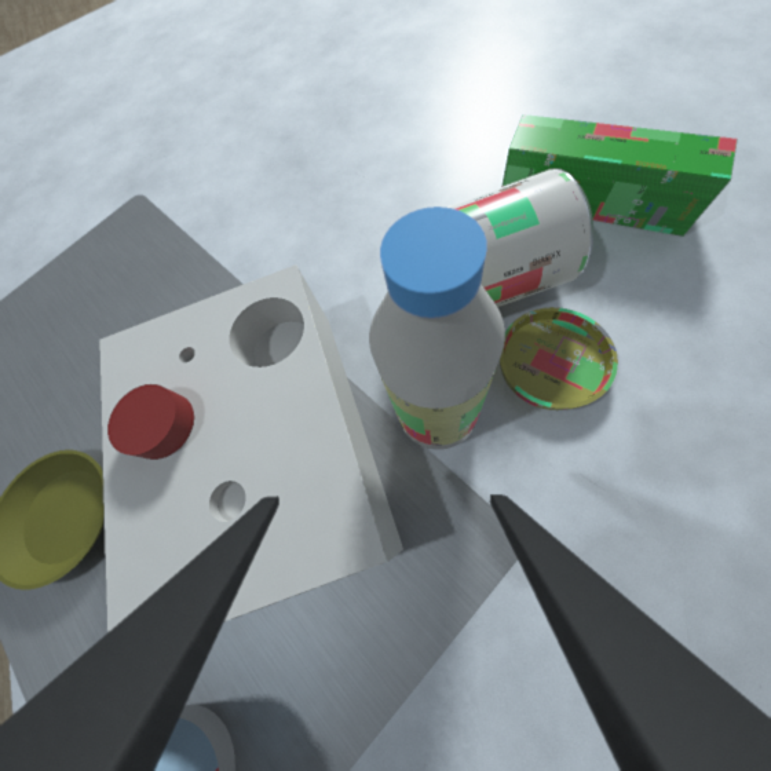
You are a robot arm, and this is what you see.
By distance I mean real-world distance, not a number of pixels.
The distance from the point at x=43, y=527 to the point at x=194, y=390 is 18.2 cm.
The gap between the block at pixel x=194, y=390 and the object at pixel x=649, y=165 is 17.8 cm.
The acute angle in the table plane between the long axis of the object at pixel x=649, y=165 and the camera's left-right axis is 23 deg.
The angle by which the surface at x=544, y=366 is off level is 0 deg.
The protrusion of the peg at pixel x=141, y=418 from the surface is 1.5 cm.
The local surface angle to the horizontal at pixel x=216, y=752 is 89 deg.
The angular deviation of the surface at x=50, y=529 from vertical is 90 deg.
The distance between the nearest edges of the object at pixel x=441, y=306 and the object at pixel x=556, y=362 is 2.2 cm.
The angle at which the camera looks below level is 68 deg.
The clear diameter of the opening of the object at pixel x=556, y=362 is 6.9 cm.
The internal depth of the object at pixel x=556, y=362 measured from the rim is 0.9 cm.
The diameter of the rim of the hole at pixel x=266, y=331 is 4.7 cm.
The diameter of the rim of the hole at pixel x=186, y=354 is 1.0 cm.
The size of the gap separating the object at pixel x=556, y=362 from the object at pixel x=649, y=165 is 9.4 cm.
